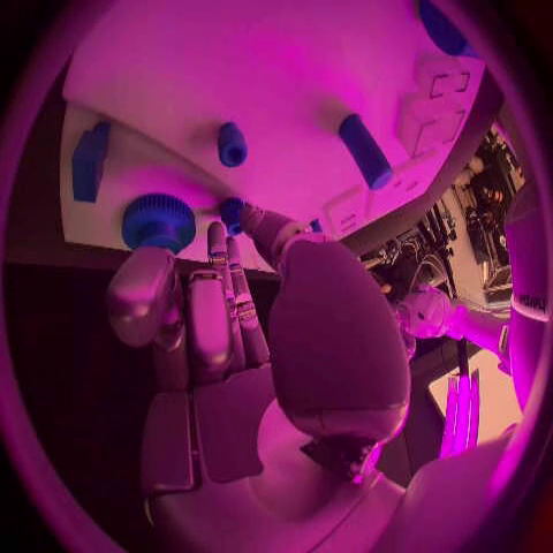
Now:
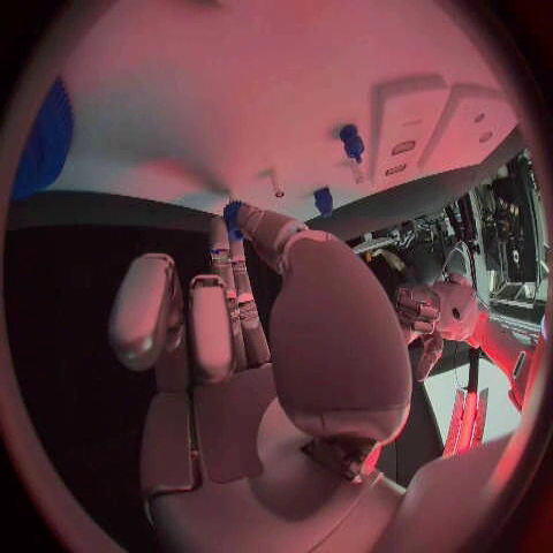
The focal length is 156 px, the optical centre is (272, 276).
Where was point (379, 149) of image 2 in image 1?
[333, 224]
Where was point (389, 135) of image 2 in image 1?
[336, 217]
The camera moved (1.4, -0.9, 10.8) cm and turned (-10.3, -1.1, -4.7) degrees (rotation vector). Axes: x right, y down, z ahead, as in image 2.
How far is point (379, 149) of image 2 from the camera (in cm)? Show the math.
In image 1: (333, 224)
Lens distortion: too large to triangulate
Estimated depth ≈ 9.1 cm
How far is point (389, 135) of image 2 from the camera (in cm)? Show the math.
In image 1: (336, 217)
Lens distortion: too large to triangulate
Estimated depth ≈ 7.6 cm
